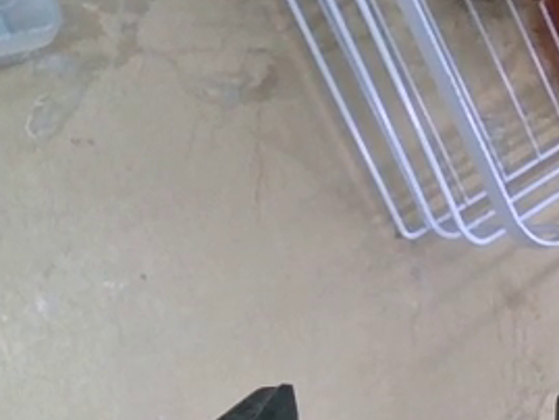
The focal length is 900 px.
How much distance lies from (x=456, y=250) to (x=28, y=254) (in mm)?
216

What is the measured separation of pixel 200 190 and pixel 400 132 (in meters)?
0.117

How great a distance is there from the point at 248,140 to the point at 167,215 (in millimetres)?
55

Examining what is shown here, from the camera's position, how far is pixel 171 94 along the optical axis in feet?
1.391

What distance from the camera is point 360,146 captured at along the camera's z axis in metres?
0.463

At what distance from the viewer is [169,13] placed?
431mm

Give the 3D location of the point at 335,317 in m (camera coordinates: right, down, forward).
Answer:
(0.028, 0.052, 0.438)

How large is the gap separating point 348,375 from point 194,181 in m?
0.117

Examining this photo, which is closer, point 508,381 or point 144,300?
point 144,300

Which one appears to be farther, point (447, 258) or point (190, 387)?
point (447, 258)

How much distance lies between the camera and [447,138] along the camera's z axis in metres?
0.489

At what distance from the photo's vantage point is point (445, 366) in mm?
461

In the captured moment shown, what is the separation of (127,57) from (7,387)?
0.149 m

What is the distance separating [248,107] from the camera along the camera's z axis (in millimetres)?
440

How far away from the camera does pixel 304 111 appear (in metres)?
0.453

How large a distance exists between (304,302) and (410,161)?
100mm

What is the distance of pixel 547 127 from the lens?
52.3 centimetres

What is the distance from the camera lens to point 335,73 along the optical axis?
1.527ft

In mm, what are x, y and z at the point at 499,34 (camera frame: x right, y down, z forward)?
(130, -104, 522)

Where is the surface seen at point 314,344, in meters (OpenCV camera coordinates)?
(0.018, 0.064, 0.431)
